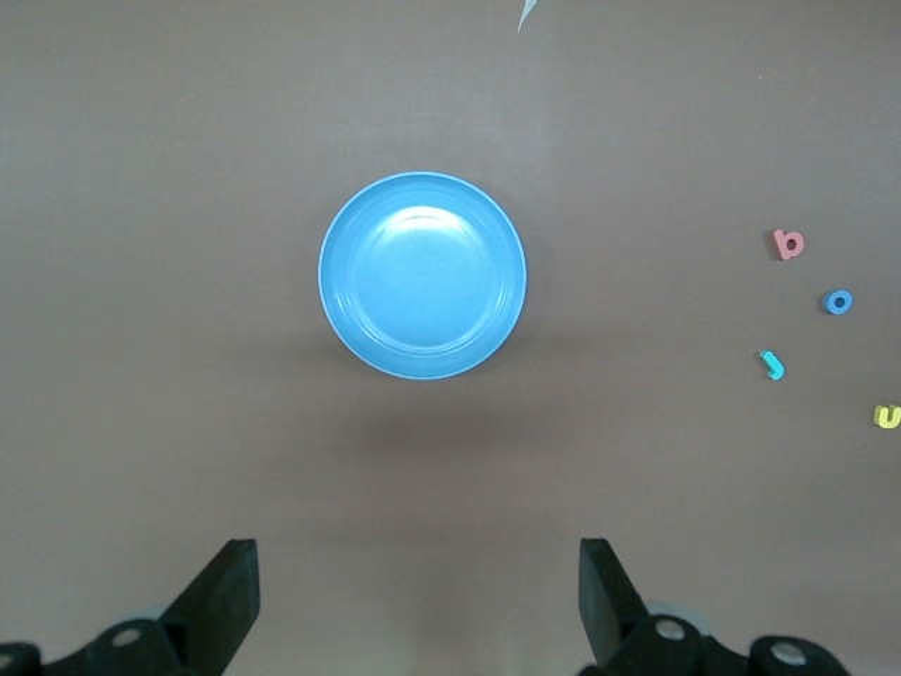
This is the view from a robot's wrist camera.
Reaching the blue plate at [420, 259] means the fingers travel 24 mm left, 112 mm up and 381 mm forward.
